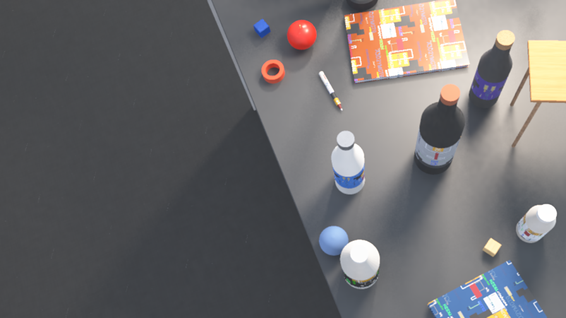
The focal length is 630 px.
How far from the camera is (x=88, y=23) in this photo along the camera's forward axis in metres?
2.504

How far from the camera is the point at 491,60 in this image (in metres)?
1.144

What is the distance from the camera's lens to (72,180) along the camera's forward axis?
7.471 ft

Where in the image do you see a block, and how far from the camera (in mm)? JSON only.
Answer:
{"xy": [261, 28], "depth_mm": 1400}

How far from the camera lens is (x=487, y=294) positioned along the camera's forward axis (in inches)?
45.34

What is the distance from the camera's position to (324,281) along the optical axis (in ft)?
6.676

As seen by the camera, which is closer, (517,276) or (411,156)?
(517,276)

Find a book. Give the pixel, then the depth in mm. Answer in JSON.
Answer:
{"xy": [405, 41], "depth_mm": 1356}

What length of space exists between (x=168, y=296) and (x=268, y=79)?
1.020m

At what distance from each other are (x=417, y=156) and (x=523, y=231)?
0.241 m

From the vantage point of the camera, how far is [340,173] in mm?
1156

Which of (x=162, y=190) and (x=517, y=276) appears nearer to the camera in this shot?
(x=517, y=276)

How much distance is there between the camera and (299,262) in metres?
2.066

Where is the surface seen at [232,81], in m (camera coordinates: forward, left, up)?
(2.329, 0.187, 0.288)

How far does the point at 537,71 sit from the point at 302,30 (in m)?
0.501

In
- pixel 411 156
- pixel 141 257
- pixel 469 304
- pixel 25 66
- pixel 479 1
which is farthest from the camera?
pixel 25 66

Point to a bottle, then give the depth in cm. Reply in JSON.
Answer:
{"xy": [492, 72], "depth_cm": 115.9}

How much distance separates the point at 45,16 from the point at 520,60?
1947mm

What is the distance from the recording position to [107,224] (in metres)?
2.202

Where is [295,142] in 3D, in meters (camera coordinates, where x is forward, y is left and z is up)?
(1.324, -0.026, 0.034)
